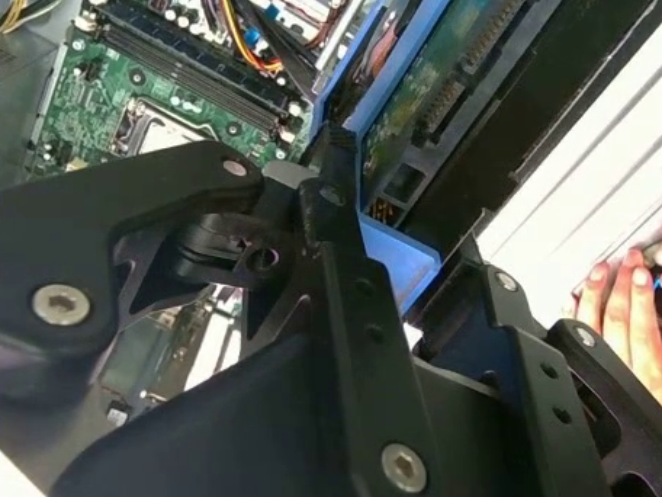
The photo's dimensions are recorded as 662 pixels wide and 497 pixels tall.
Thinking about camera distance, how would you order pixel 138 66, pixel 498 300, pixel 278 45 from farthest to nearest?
pixel 138 66 → pixel 278 45 → pixel 498 300

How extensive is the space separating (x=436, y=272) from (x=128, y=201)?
7.1 centimetres

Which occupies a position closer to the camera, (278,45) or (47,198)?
(47,198)

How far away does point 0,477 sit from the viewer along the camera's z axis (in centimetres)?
6.6

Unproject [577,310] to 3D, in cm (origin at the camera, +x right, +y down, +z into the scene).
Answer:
(21.9, 5.5, 50.6)

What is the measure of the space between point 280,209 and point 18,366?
0.065m

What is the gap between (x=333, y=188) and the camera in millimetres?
123

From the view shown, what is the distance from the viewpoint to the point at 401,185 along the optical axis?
143mm

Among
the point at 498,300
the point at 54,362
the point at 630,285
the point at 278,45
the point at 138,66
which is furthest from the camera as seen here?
the point at 630,285

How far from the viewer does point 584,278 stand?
1.633ft

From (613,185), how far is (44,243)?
456 millimetres

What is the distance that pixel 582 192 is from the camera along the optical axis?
451 millimetres

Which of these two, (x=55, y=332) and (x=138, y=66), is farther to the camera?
(x=138, y=66)

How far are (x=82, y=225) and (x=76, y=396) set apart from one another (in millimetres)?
23

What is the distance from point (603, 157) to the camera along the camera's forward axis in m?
0.433

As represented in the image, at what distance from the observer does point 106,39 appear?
38.8 centimetres

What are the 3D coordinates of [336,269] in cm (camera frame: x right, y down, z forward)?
(0.1, 0.3, 9.4)

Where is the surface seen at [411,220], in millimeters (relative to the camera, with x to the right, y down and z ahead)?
(20, -7, 144)

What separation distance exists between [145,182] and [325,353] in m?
0.041

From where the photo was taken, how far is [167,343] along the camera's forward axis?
48.3cm

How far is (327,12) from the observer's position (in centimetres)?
33.0

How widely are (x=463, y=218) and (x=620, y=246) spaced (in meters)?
0.400

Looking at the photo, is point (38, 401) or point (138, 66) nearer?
point (38, 401)
